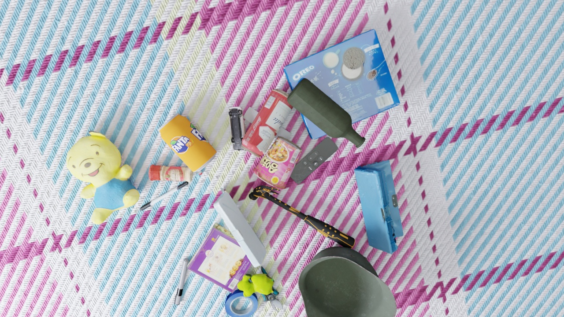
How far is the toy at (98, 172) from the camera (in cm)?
102.3
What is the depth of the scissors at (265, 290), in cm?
114.6
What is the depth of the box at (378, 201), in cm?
107.9
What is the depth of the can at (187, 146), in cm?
101.1
